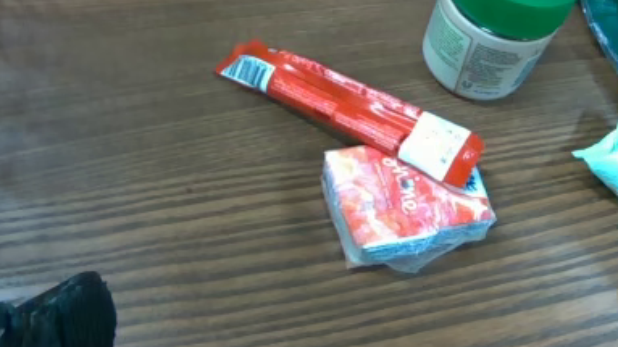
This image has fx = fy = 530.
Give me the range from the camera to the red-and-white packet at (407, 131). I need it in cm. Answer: approximately 25.2 cm
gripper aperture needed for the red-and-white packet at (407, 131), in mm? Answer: approximately 25 mm
